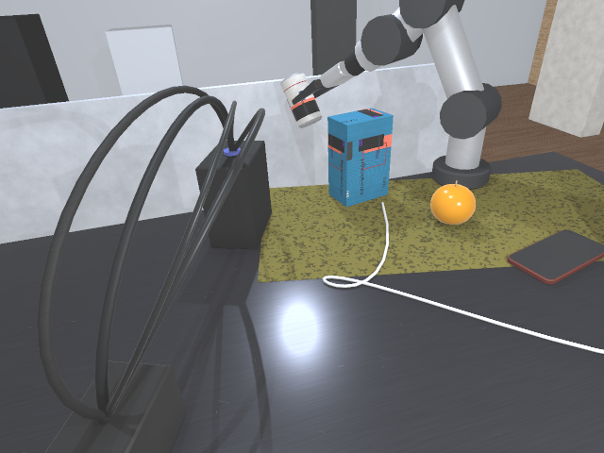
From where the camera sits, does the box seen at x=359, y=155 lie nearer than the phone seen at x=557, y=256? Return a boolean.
false

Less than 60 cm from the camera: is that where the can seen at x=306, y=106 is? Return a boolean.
false

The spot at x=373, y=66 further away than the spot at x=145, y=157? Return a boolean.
false

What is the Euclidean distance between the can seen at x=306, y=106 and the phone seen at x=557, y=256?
around 63.5 cm

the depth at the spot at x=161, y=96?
around 37.9 cm

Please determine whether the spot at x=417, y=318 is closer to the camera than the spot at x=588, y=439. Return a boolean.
false

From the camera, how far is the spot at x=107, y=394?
around 31.0 cm

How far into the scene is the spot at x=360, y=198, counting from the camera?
around 75.6 cm

